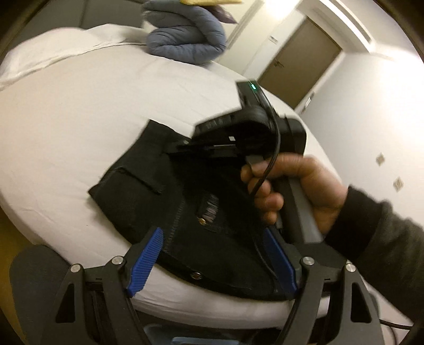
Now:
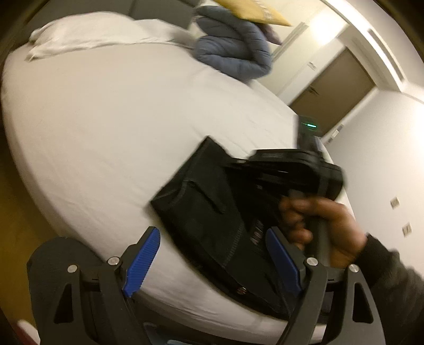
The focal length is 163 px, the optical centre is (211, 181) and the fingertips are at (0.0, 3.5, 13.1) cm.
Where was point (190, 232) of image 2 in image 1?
[122, 217]
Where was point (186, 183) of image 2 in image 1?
[116, 170]
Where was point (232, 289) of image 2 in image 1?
[186, 274]
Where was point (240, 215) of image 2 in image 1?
[182, 191]
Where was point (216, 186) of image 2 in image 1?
[155, 167]
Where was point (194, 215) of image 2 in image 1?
[125, 200]
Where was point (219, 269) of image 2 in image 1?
[162, 254]
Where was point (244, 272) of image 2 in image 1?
[196, 254]
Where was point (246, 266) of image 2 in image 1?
[198, 247]
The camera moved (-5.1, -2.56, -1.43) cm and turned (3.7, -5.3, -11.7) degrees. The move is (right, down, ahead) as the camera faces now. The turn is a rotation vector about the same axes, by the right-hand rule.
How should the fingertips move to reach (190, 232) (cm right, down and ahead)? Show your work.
In image 1: (122, 217)
Lens distortion: too large to triangulate
Estimated depth ≈ 15.8 cm
Right of the camera ≈ -2.1 cm
Down from the camera ≈ 5.2 cm
Offset = (right, down, depth) − fingertips = (-2.1, 5.2, 15.8) − (0.0, 3.5, 13.1) = (-2.1, 1.7, 2.7) cm
Between the fingers? no
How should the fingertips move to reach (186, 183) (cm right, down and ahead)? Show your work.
In image 1: (116, 170)
Lens distortion: too large to triangulate
Estimated depth ≈ 19.1 cm
Right of the camera = (x − centre x) × depth ÷ focal length = (186 − 211) × 19.1 ÷ 163 = -2.9 cm
Down from the camera = (y − centre y) × depth ÷ focal length = (183 − 181) × 19.1 ÷ 163 = 0.2 cm
Offset = (right, down, depth) − fingertips = (-2.9, 0.2, 19.1) − (0.0, 3.5, 13.1) = (-2.9, -3.3, 6.0) cm
Between the fingers? no
